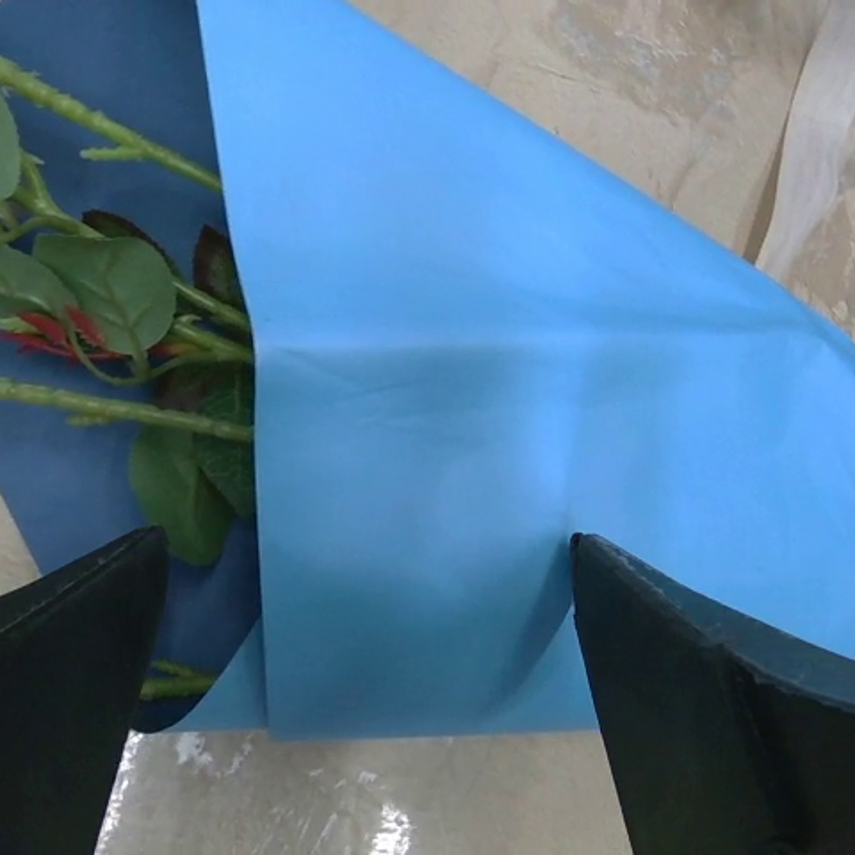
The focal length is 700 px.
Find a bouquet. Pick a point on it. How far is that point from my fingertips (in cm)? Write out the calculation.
Where the fingertips would meet: pixel (366, 548), depth ≈ 14.8 cm
Bouquet: pixel (478, 355), depth ≈ 14.4 cm
Ahead = object depth - fingertip depth = 14.4 - 14.8 = -0.4 cm
Right of the fingertips ≈ 2.3 cm
Down from the fingertips ≈ -4.1 cm
Straight-line distance = √(ahead² + right² + down²) = √((-0.4)² + 2.3² + (-4.1)²) = 4.7 cm
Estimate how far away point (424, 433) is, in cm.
14.2
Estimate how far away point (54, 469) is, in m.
0.196
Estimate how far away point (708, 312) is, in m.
0.169
